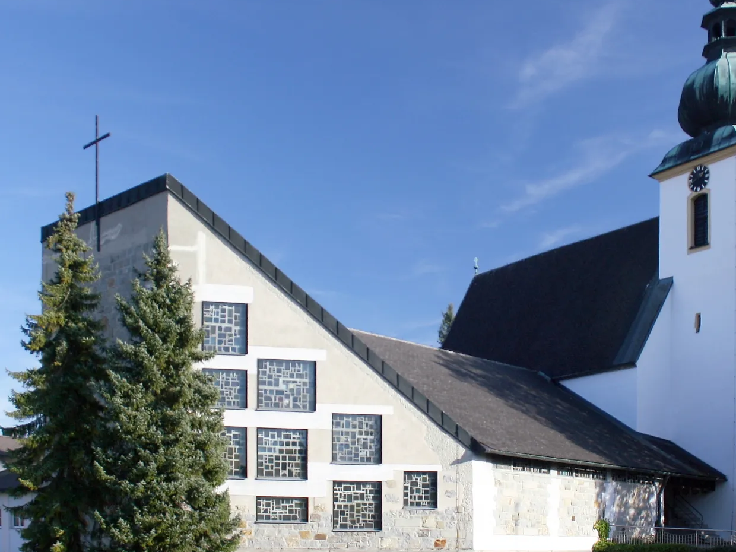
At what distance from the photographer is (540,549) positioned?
25.2 meters

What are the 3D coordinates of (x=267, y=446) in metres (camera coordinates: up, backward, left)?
(-3.59, -22.75, 2.12)

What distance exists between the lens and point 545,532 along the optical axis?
1003 inches

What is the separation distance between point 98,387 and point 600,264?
72.9 feet

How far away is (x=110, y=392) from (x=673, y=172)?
21.7 m

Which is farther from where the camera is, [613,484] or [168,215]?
[613,484]

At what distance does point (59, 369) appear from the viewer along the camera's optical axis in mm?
20943

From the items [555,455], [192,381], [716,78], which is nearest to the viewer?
[192,381]

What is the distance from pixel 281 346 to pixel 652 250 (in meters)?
17.8

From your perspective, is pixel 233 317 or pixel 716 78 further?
pixel 716 78

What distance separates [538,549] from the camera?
25.1m

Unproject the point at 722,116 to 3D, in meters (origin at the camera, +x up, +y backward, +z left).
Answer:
(5.23, -34.35, -11.63)

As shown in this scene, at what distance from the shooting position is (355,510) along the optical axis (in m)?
23.0

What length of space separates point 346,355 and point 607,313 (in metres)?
14.7

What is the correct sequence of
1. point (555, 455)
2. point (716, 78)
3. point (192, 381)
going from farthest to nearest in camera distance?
point (716, 78) > point (555, 455) > point (192, 381)

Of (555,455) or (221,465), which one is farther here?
(555,455)

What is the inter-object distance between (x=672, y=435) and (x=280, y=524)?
1579 cm

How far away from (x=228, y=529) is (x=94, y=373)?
400 centimetres

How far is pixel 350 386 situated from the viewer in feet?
77.1

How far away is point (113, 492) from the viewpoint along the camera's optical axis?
19995 mm

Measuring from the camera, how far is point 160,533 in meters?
19.3

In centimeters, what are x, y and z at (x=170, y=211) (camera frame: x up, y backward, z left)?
(137, -2280, 416)

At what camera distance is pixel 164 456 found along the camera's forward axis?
64.4 ft
